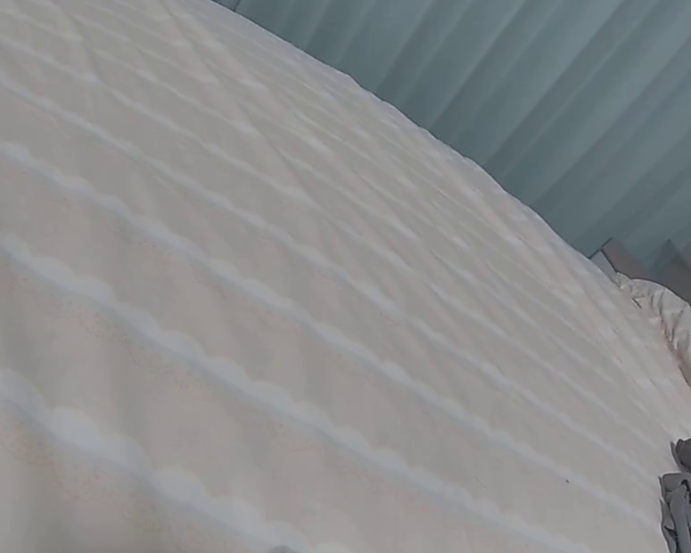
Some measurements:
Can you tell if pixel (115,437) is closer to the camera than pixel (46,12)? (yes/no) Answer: yes
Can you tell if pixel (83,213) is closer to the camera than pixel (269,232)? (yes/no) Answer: yes
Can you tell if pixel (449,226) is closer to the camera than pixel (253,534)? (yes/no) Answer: no
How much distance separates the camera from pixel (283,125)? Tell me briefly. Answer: Judging by eye, pixel (283,125) is 0.556 m from the camera.
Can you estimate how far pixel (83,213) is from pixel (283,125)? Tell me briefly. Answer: Pixel (283,125) and pixel (83,213) are 0.331 m apart.
